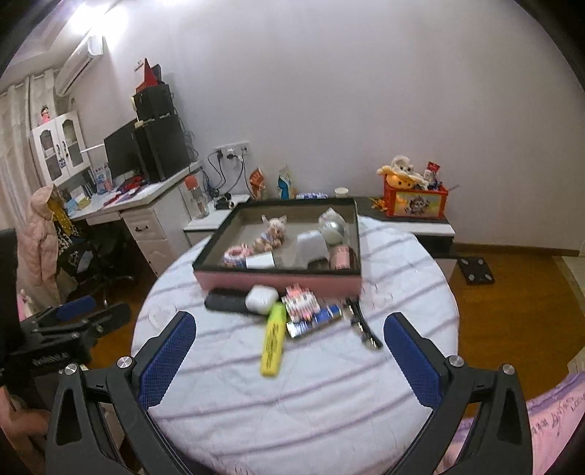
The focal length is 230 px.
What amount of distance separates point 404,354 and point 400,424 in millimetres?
185

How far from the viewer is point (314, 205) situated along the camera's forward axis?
1.656 ft

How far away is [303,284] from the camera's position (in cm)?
33.4

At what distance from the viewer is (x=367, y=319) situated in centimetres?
29.7

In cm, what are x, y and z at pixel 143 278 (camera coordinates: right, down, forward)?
(-122.5, 23.8, 161.8)

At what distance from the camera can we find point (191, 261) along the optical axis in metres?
0.471

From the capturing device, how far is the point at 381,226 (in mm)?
465

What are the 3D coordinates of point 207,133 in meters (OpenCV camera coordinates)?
(-0.517, -0.751, 1.232)

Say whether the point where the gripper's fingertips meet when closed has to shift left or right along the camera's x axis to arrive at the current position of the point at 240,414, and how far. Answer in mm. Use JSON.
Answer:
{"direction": "left", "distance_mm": 58}

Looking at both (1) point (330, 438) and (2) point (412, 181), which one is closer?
(1) point (330, 438)

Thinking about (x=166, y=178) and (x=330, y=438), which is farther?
(x=166, y=178)

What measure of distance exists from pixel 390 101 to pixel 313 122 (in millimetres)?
447

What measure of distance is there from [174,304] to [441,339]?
444 millimetres

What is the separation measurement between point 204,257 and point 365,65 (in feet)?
3.885

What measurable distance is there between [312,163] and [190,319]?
1.271 metres

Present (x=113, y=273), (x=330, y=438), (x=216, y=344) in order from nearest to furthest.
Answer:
1. (x=330, y=438)
2. (x=216, y=344)
3. (x=113, y=273)

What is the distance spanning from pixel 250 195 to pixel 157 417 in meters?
1.367

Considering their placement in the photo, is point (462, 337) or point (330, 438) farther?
point (462, 337)

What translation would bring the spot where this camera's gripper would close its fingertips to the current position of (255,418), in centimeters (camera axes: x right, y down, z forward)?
(-3.9, 15.8, 7.7)

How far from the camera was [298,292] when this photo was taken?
324 millimetres

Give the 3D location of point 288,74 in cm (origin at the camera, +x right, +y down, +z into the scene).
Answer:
(0.3, -94.2, 93.5)

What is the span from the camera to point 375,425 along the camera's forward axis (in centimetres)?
17.7

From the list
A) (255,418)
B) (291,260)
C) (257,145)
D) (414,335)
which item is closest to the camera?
(414,335)

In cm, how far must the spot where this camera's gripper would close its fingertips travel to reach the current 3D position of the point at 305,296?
18.7

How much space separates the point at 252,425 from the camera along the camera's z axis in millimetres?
199

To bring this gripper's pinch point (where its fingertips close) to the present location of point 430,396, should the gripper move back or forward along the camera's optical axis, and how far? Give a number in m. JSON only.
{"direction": "back", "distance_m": 0.072}

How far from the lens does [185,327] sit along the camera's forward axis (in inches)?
3.80
